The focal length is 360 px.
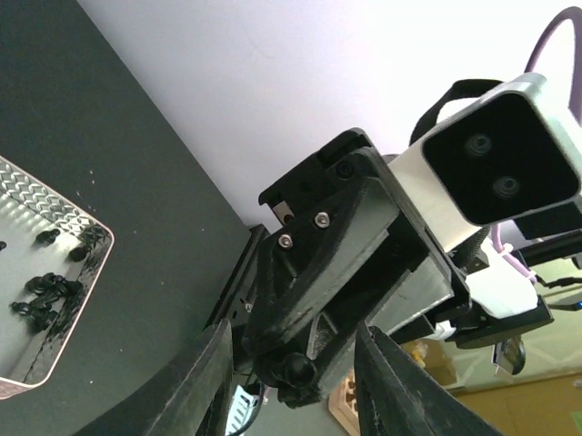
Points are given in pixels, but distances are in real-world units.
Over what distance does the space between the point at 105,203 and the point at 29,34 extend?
24.1cm

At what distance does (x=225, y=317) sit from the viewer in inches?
21.72

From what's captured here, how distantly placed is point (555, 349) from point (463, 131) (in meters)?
2.21

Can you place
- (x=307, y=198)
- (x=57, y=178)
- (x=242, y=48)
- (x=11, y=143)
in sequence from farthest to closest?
(x=242, y=48) → (x=57, y=178) → (x=11, y=143) → (x=307, y=198)

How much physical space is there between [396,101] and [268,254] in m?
0.53

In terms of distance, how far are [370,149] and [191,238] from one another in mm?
465

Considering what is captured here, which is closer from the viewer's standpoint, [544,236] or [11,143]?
[544,236]

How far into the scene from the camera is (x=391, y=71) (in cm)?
57.8

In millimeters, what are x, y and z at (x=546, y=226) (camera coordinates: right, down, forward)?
(94, 2, 131)

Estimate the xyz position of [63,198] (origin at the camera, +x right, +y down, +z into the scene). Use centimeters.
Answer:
(-23.4, -2.2, 36.1)

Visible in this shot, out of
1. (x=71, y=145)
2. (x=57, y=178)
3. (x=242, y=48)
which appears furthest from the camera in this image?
(x=242, y=48)

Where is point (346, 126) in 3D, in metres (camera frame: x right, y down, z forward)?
(0.096, -0.168, 0.639)

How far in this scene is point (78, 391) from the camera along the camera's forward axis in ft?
1.14

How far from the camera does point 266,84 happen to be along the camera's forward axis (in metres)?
0.63

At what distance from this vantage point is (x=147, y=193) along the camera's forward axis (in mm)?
532

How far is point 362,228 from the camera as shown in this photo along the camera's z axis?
12.7 centimetres

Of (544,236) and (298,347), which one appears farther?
(544,236)

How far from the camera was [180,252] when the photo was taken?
543 millimetres

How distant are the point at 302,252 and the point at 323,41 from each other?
521 mm

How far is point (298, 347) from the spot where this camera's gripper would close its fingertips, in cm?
1.7

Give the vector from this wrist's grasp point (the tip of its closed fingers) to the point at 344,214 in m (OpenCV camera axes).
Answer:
(0.019, -0.035, 0.037)

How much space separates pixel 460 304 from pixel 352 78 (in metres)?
0.51

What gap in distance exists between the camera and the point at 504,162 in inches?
4.82

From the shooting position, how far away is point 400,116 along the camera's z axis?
611 millimetres

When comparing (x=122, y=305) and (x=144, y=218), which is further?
(x=144, y=218)

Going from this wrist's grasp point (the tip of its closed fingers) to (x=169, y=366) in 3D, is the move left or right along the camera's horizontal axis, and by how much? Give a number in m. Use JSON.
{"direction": "left", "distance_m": 0.024}

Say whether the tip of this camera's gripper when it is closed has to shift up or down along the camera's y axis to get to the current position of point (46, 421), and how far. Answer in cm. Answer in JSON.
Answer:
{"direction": "down", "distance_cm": 14.8}
